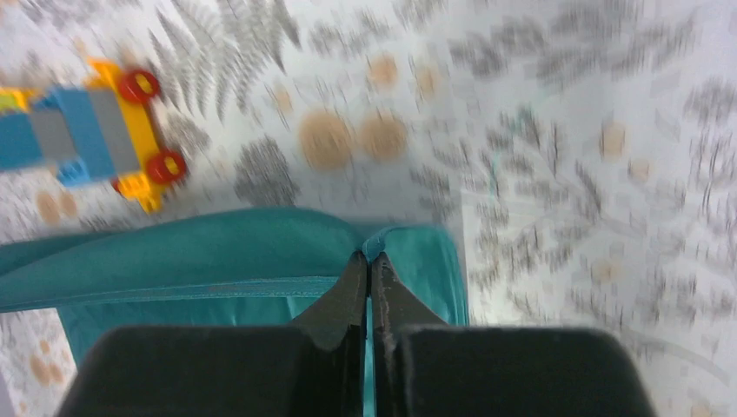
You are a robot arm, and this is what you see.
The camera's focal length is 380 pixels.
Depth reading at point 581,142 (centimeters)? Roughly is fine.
Looks like 19 centimeters.
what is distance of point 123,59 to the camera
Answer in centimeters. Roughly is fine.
Somewhere near 30 centimeters.
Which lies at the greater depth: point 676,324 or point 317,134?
Point 317,134, I'd say.
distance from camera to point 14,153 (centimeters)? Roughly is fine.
The depth is 22 centimeters.
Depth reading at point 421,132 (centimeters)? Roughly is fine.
It's 22 centimeters away.
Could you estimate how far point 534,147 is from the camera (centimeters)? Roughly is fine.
It's roughly 20 centimeters from the lens.
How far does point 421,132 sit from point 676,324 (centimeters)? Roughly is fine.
About 17 centimeters apart.
